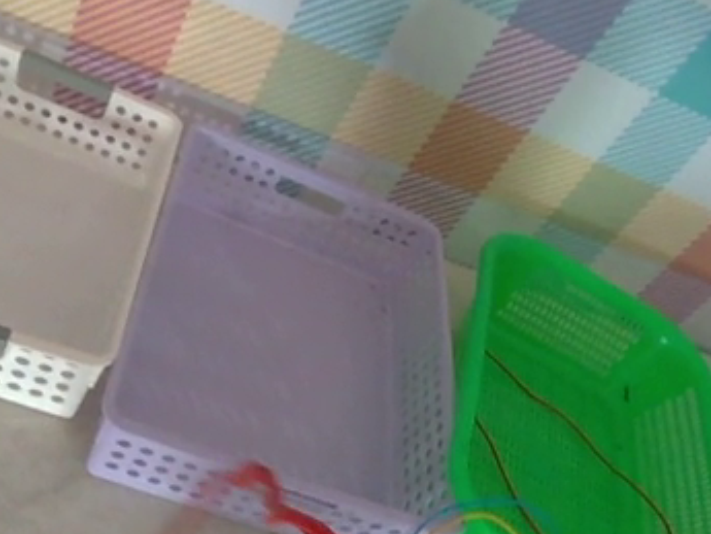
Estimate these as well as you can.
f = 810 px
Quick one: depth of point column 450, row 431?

Point column 450, row 431 sits about 23.6 in away.

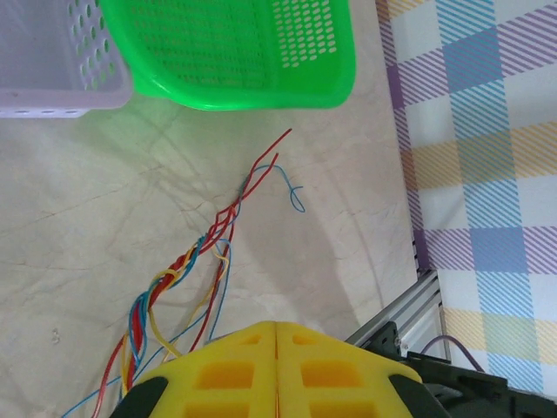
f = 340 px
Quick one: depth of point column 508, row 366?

Point column 508, row 366 sits about 26.6 in away.

